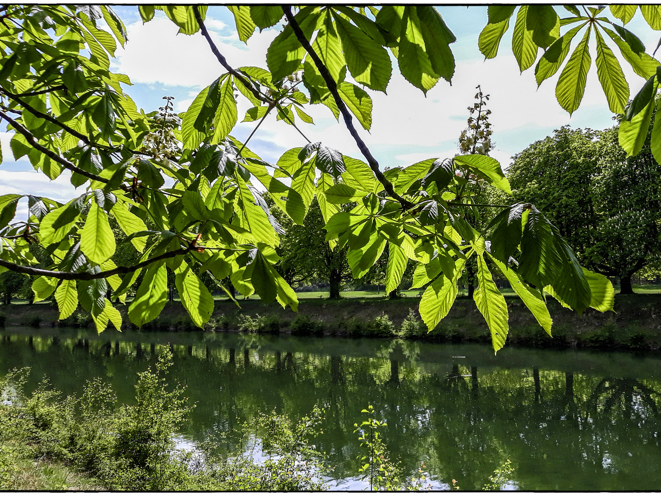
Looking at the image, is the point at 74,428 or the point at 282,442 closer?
the point at 282,442

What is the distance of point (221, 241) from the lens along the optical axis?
1076 mm

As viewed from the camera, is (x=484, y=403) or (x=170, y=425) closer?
(x=170, y=425)

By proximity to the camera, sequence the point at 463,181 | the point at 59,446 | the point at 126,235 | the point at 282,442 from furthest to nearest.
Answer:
the point at 59,446 → the point at 282,442 → the point at 126,235 → the point at 463,181

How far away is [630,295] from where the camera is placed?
49.0ft

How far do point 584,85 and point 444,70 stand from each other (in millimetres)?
393

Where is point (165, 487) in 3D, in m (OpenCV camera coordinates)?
(-2.21, 3.25, 6.31)

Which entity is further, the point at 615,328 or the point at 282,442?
the point at 615,328

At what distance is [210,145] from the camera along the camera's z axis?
3.86ft

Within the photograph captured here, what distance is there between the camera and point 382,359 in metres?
15.0

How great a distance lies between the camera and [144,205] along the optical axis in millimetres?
1494

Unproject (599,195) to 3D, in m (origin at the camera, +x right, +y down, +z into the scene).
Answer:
(10.40, -2.02, 16.61)

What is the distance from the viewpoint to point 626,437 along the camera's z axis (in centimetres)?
785

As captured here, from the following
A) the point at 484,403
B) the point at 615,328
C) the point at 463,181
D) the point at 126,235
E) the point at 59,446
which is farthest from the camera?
the point at 615,328

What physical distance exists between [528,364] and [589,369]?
1.69m

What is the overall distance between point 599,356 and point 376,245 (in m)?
15.1

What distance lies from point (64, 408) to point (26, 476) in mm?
2434

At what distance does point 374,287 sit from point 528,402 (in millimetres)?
17205

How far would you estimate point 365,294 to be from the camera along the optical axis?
75.9 feet

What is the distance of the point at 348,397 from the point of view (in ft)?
36.3

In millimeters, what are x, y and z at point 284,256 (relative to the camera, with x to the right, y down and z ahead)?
(-298, 53, 3044)

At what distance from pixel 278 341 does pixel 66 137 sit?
61.0 ft

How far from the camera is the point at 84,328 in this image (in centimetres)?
2658
